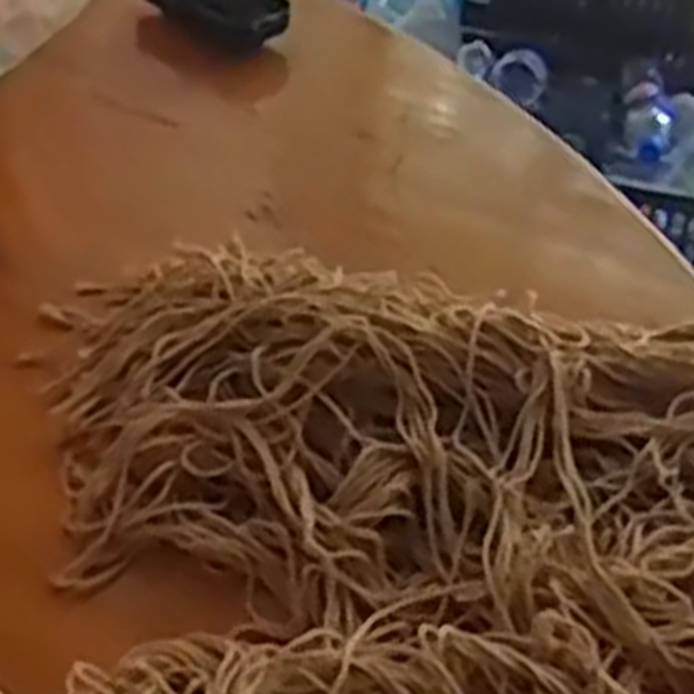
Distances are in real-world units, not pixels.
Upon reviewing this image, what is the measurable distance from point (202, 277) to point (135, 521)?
0.433 feet

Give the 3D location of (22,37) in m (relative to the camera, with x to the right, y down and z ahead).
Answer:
(-0.199, -0.191, 0.792)

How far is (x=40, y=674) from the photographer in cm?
46.1

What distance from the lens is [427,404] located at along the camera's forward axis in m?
0.519

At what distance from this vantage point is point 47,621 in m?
0.474

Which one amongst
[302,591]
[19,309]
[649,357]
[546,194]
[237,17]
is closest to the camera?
[302,591]

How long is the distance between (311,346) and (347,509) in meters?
0.079

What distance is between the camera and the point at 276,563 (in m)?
0.486

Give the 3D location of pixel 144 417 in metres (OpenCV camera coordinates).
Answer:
(-0.081, 0.028, 0.522)

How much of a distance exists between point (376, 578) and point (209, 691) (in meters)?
0.081

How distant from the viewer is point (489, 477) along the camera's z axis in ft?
1.622

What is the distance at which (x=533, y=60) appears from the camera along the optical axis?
1645 millimetres

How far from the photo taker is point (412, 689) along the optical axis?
0.422m

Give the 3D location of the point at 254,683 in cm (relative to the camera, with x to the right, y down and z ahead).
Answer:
(-3.0, 11.1, 42.9)

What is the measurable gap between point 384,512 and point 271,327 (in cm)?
11.0

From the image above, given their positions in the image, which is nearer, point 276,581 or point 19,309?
point 276,581

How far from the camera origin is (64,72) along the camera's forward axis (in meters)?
0.794

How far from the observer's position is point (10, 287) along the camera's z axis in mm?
620

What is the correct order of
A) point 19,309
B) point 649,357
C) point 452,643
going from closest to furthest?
point 452,643, point 649,357, point 19,309

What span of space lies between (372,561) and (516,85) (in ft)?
4.308

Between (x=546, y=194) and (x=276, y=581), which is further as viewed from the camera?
(x=546, y=194)

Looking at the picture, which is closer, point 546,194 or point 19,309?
point 19,309

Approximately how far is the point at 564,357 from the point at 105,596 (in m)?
0.207
